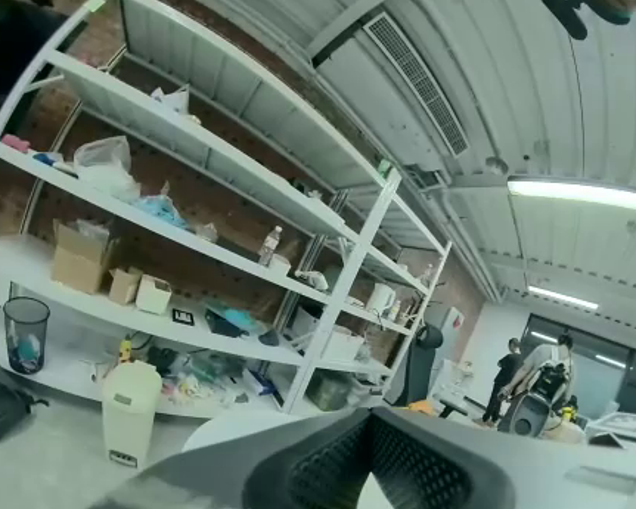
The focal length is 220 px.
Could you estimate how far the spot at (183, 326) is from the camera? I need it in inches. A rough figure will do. I'd say 39 in.
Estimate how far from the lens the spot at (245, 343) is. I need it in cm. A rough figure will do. The camera is 116 cm from the spot at (245, 343).
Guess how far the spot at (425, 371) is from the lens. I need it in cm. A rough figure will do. That's 134 cm.
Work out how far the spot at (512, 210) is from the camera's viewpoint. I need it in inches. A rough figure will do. Looks like 83 in.
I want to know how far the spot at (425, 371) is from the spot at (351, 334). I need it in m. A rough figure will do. Somewhere around 0.63 m.
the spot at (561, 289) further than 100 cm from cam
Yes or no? yes
